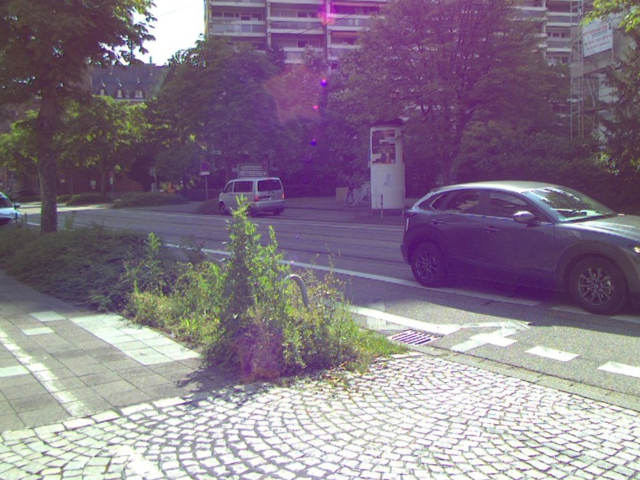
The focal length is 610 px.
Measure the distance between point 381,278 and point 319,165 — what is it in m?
40.0

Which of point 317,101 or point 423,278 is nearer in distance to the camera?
point 423,278

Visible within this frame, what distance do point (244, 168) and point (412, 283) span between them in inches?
1628

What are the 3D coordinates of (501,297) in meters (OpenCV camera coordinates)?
(2.45, 0.73, 8.37)

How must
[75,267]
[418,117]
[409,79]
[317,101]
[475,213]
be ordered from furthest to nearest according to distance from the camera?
1. [317,101]
2. [418,117]
3. [409,79]
4. [75,267]
5. [475,213]

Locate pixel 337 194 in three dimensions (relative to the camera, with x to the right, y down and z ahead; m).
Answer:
(1.23, -3.11, 42.78)

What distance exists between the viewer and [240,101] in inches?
1436

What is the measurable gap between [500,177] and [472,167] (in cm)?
156

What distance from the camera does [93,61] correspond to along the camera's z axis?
1441 centimetres

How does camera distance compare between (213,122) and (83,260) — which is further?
(213,122)

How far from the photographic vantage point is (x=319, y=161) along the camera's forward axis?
5040 centimetres

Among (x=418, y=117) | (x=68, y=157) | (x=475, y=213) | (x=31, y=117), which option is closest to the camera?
(x=475, y=213)

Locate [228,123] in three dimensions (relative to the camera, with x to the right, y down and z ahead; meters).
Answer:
(-5.49, -6.71, 36.00)

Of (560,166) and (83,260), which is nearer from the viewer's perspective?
(83,260)

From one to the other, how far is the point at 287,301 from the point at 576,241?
12.0ft

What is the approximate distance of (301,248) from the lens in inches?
542

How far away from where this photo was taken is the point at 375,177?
90.0 ft

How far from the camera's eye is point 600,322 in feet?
22.7

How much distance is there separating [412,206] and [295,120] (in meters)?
30.9

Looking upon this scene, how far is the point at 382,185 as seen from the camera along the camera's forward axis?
2734 centimetres

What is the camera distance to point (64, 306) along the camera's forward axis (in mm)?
7756

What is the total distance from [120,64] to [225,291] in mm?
9248

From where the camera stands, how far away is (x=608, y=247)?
297 inches
